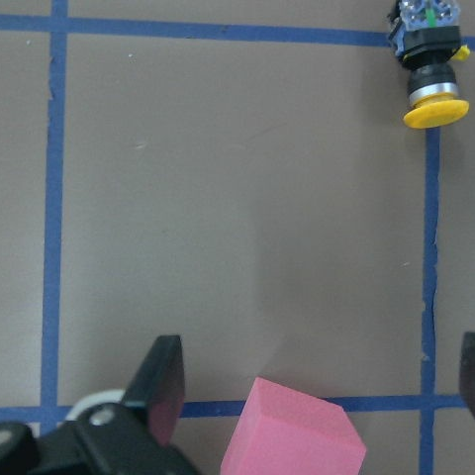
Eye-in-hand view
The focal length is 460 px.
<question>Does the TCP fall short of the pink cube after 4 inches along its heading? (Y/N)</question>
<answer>N.</answer>
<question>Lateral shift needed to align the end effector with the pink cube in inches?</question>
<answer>Left: 0.4 inches.</answer>
